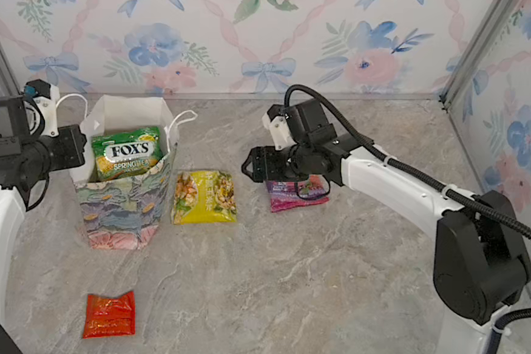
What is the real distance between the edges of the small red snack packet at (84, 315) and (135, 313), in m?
0.095
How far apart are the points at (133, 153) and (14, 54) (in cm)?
51.5
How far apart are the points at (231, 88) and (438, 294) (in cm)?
80.7
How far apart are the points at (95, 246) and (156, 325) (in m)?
0.212
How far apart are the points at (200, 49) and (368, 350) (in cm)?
76.7
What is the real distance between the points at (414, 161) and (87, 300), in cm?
81.1
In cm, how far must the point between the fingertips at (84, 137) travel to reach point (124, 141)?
8.2
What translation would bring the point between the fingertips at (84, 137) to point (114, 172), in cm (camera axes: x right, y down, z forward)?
4.9, 6.5, 2.7
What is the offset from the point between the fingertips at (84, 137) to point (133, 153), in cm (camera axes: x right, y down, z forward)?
8.1, 3.0, 4.8
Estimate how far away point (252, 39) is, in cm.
113.5
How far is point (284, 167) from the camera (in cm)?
82.1
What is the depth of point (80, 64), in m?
1.192
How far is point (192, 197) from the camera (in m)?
1.002
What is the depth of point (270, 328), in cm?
85.3
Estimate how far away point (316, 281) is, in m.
0.911
